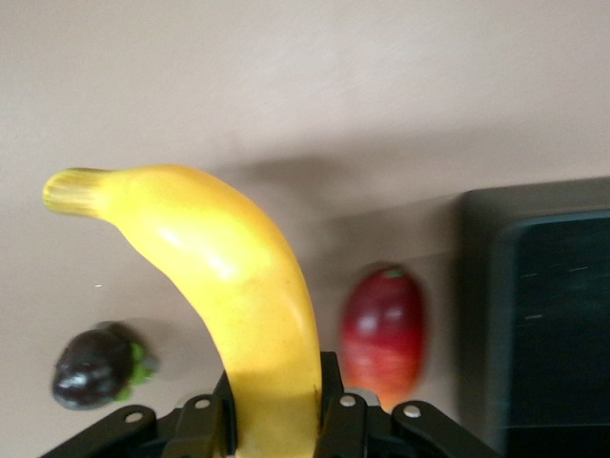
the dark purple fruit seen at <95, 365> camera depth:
28.8cm
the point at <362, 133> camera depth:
26.0cm
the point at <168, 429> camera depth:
11.2cm
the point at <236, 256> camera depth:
10.8cm
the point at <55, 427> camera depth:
37.4cm
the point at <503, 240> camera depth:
19.2cm
